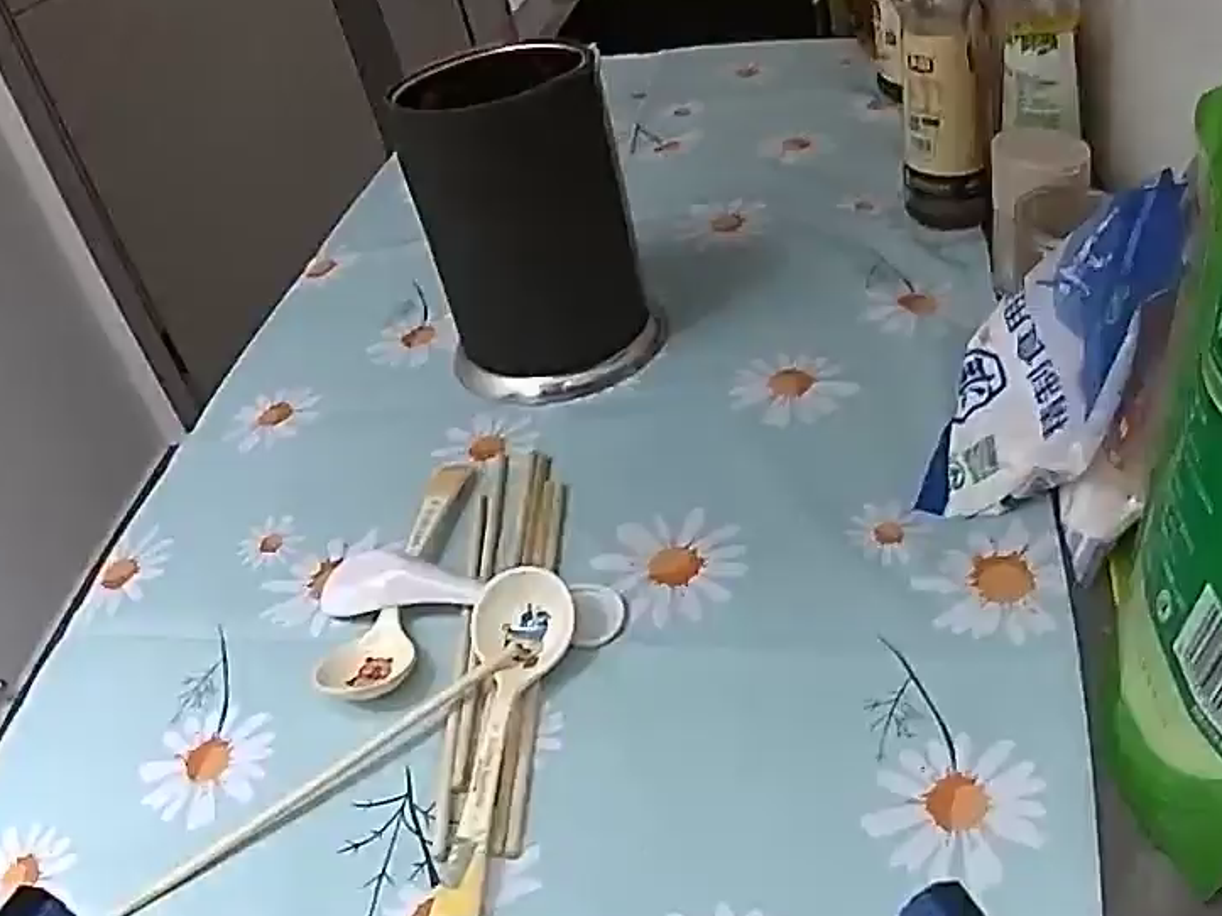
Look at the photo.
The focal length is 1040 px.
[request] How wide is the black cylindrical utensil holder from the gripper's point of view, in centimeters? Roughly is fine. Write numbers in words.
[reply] Ten centimetres
